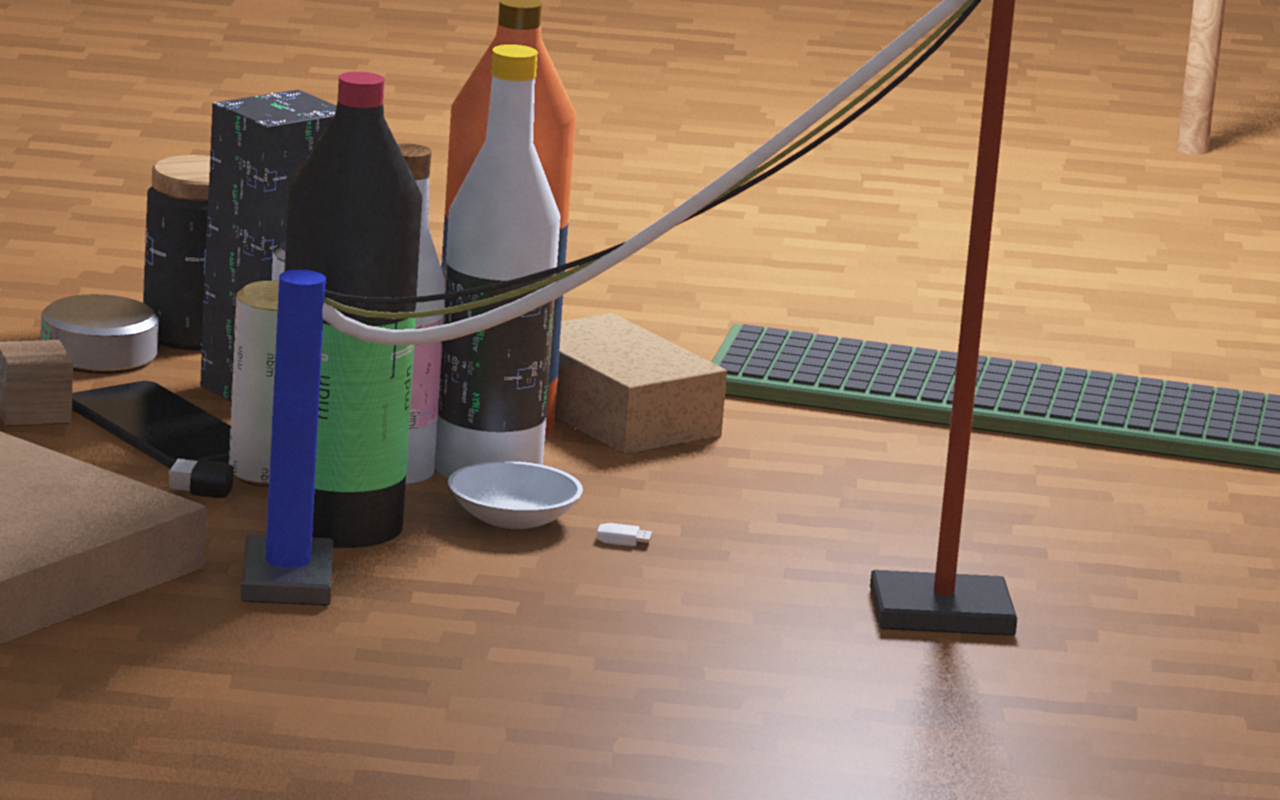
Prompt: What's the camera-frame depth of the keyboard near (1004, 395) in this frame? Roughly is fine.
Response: Around 11 ft.

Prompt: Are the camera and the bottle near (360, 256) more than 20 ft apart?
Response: Nope.

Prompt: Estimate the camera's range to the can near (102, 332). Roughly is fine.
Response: Around 11 ft.

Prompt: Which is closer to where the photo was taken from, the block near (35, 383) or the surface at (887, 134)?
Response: The block near (35, 383).

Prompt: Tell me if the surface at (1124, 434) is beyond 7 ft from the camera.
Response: Yep.

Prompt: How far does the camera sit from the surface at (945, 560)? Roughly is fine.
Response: Around 10 ft.

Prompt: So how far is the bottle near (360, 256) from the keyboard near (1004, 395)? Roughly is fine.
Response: Around 2 ft.

